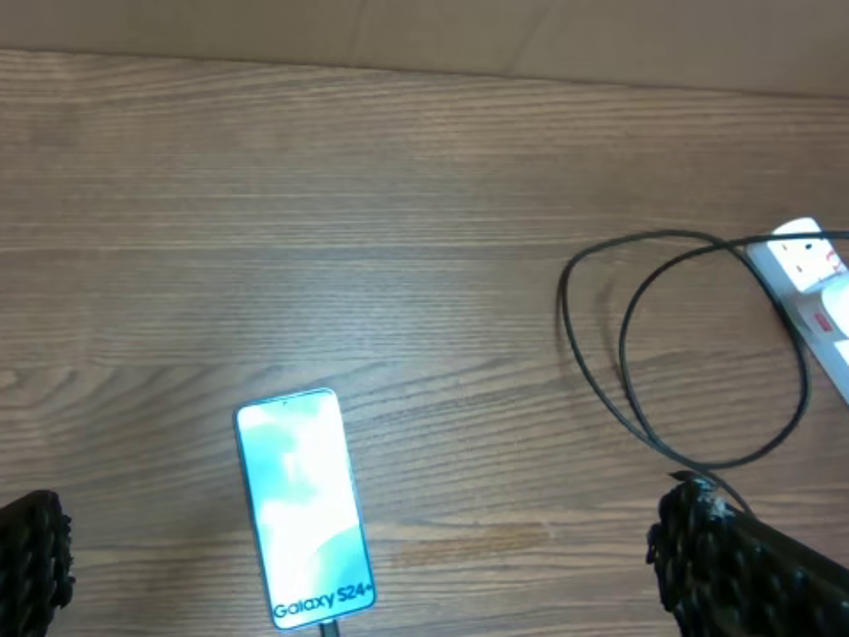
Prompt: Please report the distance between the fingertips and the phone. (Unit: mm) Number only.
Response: 334

